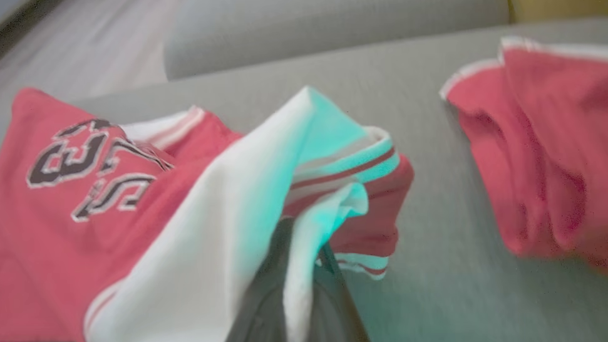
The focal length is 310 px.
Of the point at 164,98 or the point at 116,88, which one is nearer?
the point at 164,98

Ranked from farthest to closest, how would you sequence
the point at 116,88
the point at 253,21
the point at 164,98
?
the point at 116,88
the point at 253,21
the point at 164,98

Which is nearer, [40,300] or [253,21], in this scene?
[40,300]

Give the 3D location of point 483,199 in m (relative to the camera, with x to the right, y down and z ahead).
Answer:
(0.104, 0.017, 0.180)

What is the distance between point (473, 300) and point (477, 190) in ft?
0.221

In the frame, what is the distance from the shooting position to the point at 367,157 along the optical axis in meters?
0.100

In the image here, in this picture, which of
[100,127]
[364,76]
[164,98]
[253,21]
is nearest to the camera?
[100,127]

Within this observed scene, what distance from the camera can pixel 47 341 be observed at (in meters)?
0.174

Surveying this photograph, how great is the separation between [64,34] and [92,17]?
196 mm

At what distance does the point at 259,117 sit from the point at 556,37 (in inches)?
11.14

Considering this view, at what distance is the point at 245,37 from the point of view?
50.6 centimetres

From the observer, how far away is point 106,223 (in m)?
0.169

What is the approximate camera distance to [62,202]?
0.197m

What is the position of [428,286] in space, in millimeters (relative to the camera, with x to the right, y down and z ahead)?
(64, 59, 154)

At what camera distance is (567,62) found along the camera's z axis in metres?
0.180

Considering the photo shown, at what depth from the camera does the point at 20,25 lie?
87.54 inches

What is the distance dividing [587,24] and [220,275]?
1.360ft

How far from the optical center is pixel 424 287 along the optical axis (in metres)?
0.154

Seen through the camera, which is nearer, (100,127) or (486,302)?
(486,302)

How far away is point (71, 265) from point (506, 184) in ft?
0.779

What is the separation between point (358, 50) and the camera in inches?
13.16

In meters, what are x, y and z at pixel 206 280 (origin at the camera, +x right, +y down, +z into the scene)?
(-0.029, 0.032, 0.087)

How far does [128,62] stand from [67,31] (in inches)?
36.11
